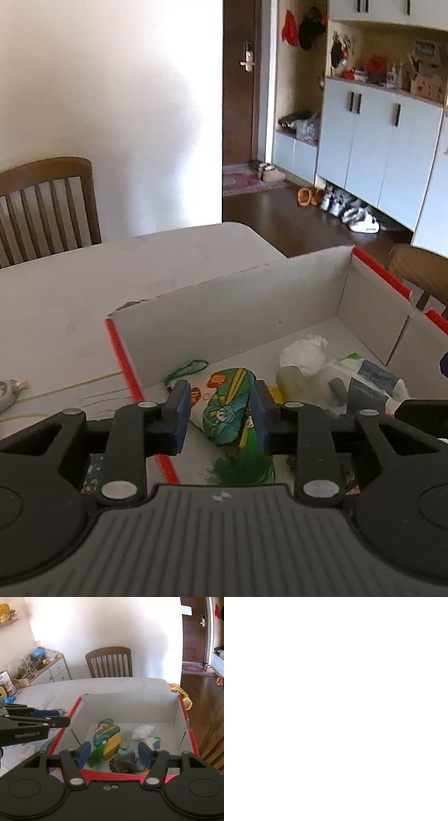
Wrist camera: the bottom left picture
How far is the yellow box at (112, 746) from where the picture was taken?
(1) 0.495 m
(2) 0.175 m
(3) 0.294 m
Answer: (3) 0.294 m
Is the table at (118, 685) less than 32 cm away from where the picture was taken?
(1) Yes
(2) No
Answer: (2) No
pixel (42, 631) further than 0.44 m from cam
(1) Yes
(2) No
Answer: (1) Yes
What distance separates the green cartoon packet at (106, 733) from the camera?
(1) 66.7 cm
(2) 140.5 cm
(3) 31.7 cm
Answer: (3) 31.7 cm
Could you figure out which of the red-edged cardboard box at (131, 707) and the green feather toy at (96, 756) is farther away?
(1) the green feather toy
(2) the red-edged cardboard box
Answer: (2) the red-edged cardboard box
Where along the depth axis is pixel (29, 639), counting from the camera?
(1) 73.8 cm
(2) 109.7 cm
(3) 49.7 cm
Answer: (2) 109.7 cm
